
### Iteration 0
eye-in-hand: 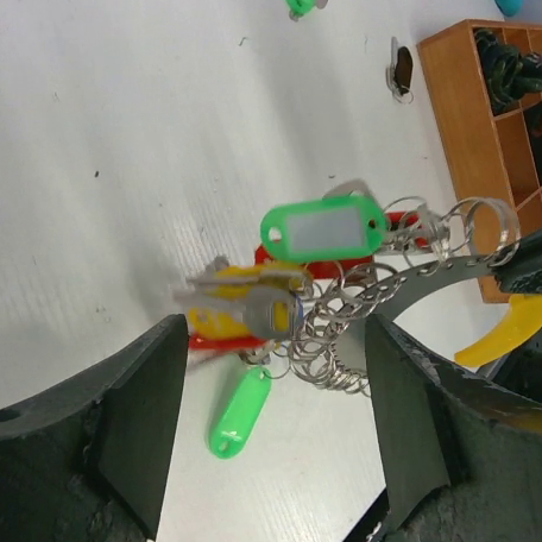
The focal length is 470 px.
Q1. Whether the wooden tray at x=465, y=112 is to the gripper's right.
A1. yes

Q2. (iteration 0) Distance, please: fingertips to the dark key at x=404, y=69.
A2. approx. 32.7 centimetres

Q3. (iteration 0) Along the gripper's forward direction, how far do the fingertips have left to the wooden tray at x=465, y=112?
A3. approx. 28.7 centimetres


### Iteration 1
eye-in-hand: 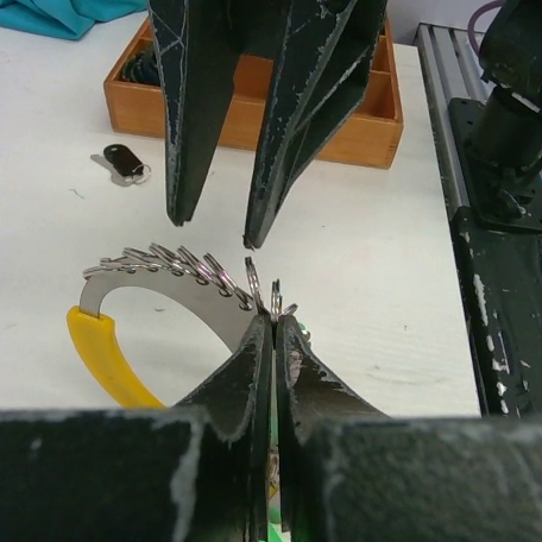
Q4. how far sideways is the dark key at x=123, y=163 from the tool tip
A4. left: 13.0 centimetres

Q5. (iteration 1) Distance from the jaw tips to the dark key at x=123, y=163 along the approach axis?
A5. approx. 23.7 centimetres

